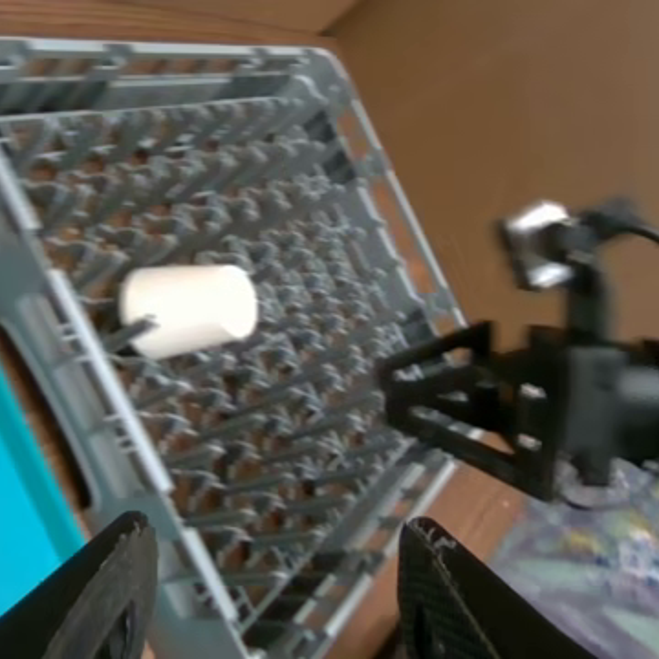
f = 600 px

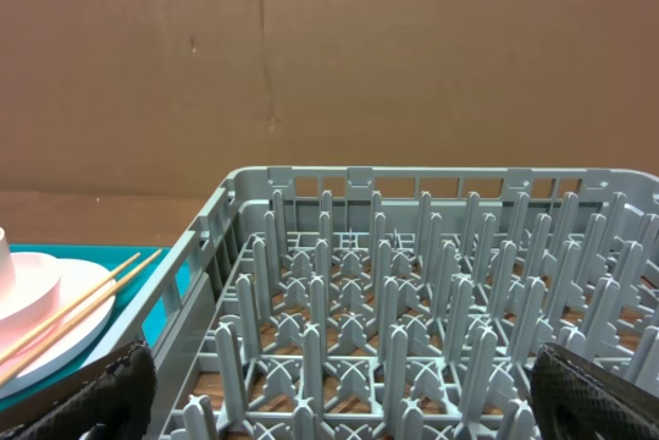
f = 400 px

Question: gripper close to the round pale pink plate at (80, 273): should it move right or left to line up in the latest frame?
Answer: left

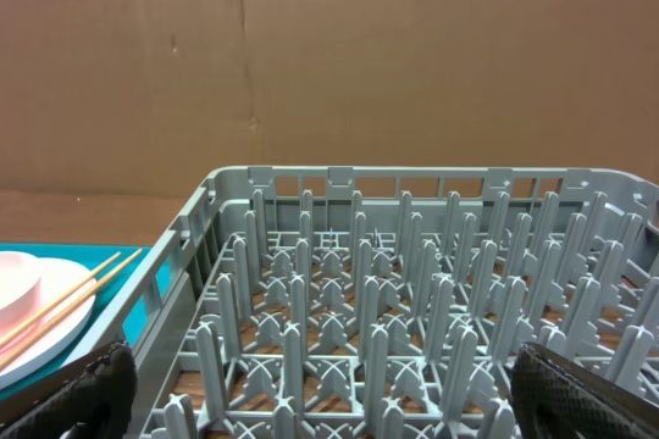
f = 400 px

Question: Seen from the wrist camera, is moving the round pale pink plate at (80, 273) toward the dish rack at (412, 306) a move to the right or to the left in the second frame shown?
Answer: right

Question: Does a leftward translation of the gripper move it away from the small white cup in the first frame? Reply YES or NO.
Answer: NO

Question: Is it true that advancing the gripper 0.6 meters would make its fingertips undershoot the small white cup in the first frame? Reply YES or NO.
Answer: NO

